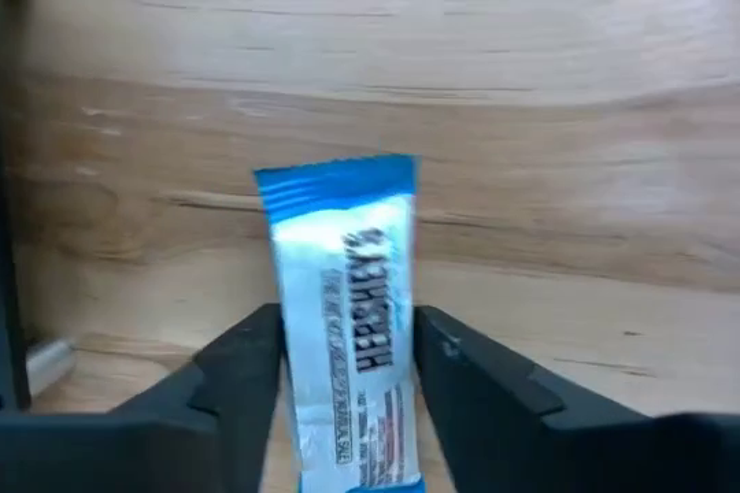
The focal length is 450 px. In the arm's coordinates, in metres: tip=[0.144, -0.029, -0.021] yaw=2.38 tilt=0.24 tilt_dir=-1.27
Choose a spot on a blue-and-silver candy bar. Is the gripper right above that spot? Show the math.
Blue-and-silver candy bar: pixel (352, 322)
Spot straight below the gripper: (356, 328)
Offset right in the picture ≈ 0.002 m
Offset up in the picture ≈ 0.010 m
Picture right, in the arm's axes = (cos(yaw), sin(yaw)) = (cos(2.38), sin(2.38)) = (-0.724, 0.690)
Picture up, in the arm's axes = (-sin(yaw), cos(yaw)) = (-0.690, -0.724)
Move = offset right · picture right + offset up · picture up = 0.002 · (-0.724, 0.690) + 0.010 · (-0.690, -0.724) = (-0.008, -0.006) m
Target = tip + move = (0.144, -0.029) + (-0.008, -0.006) = (0.136, -0.035) m
Distance to move = √((-0.008)² + (-0.006)²) = 0.010 m
Lined up (within 0.02 m)? 0.010 < 0.02, so yes
